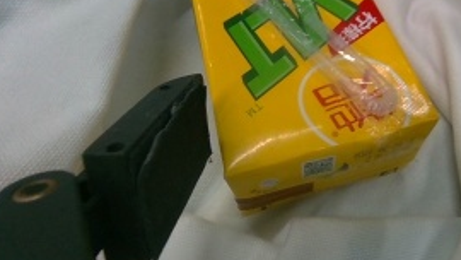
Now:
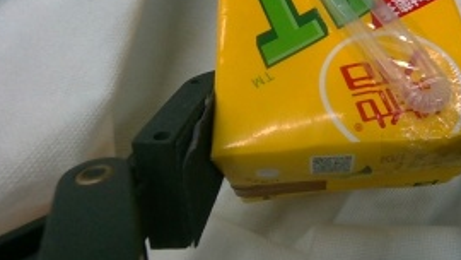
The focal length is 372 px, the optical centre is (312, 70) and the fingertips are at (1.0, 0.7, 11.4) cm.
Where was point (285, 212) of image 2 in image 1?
[277, 216]
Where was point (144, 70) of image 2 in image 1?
[133, 89]
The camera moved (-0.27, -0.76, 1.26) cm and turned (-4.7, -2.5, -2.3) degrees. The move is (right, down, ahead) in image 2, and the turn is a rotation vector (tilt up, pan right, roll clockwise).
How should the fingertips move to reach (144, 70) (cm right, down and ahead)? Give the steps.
In image 1: (133, 89)
Lens distortion: small
Without the rotation = (133, 89) rotated by (4.7, 2.5, 2.3) degrees = (153, 52)
Parallax in y = 52 - 70 = -18 px
Pixels from centre = 52 - 70 = -18 px
Depth = (focal length * move down - pixels from centre * move ahead) / parallax = (372 * (-0.76) - (-18) * 1.26) / (-18) = (-282.72 - (-22.68)) / (-18) = -260.04 / (-18) = 14.4 cm
Right of the camera = (x - centre x) * depth / focal length = (144 - 312) * 14.4 / 372 = -6.5 cm
Down from the camera = (y - centre y) * depth / focal length = (70 - 70) * 14.4 / 372 = 0.0 cm
From the fingertips = (right, down, depth) - fingertips = (-6.5, 0.0, 14.4) - (1.0, 0.7, 11.4) = (-7.5, -0.7, 3.0) cm
Would the fingertips close on that exact spot? no
